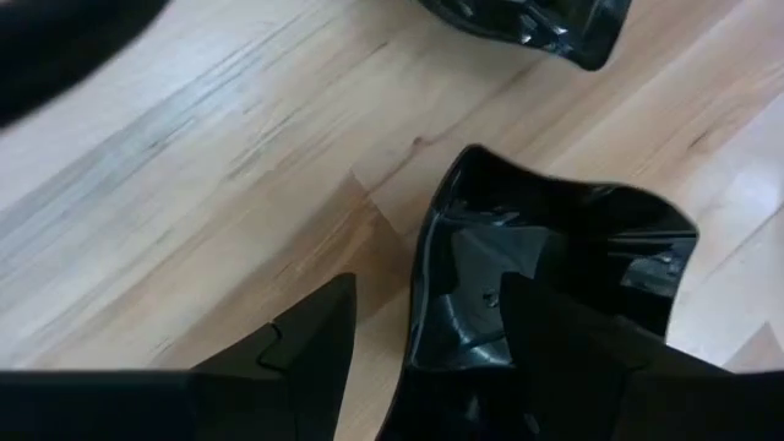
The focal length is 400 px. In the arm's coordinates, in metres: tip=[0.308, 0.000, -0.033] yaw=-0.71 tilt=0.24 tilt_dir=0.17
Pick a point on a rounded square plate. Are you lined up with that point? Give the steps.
Rounded square plate: at (478, 276)
Spot straight below the gripper: (414, 272)
Gap right in the image ≈ 0.018 m
Gap up in the image ≈ 0.001 m
Image right, in the arm's axes = (cos(yaw), sin(yaw)) = (cos(-0.71), sin(-0.71)) = (0.758, -0.652)
Image up, in the arm's axes = (-sin(yaw), cos(yaw)) = (0.652, 0.758)
Move = gap right · image right + gap up · image up = 0.018 · (0.758, -0.652) + 0.001 · (0.652, 0.758) = (0.014, -0.011) m
New position = tip + move = (0.308, 0.000) + (0.014, -0.011) = (0.322, -0.011) m
Distance to move = √(0.014² + (-0.011)²) = 0.018 m
Lined up (within 0.02 m)? 0.018 < 0.02, so yes
